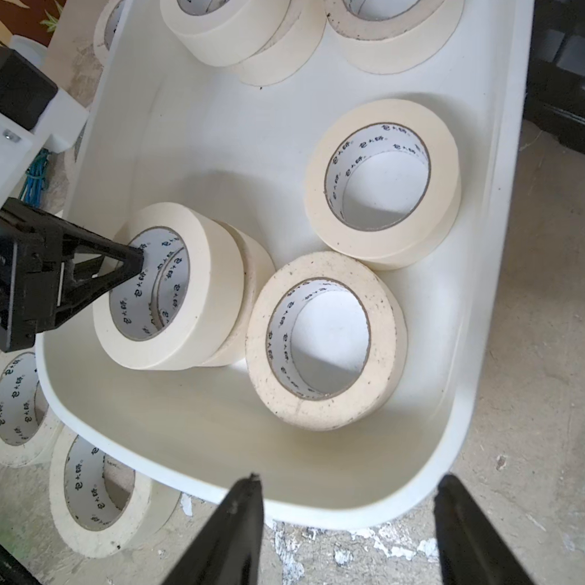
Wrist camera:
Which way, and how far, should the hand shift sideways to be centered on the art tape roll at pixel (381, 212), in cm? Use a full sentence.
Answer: The arm's lateral step to align the jaws with the art tape roll at pixel (381, 212) is 2.9 cm to the right.
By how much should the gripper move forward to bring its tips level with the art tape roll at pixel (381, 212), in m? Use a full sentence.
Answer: The forward offset of the art tape roll at pixel (381, 212) from the gripper's fingertips along the gripper's pointing direction is 0.239 m.
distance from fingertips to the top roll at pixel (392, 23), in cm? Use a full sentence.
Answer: Distance from the claw tips to the top roll at pixel (392, 23) is estimated at 31.6 cm.
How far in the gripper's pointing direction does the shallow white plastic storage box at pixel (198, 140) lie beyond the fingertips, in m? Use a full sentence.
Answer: Depth-wise, along the approach, the shallow white plastic storage box at pixel (198, 140) lies in front of the fingers by 0.346 m.
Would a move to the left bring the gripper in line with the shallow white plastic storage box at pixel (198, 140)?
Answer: yes
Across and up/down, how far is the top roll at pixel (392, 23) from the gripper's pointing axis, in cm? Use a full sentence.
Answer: Aligning the claw with the top roll at pixel (392, 23) in the gripper frame takes 3.6 cm to the right and 12.6 cm up.
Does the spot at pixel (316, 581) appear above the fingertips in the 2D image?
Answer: No.
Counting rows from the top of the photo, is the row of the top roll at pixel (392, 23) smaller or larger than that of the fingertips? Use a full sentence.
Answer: The row number is smaller for the top roll at pixel (392, 23).
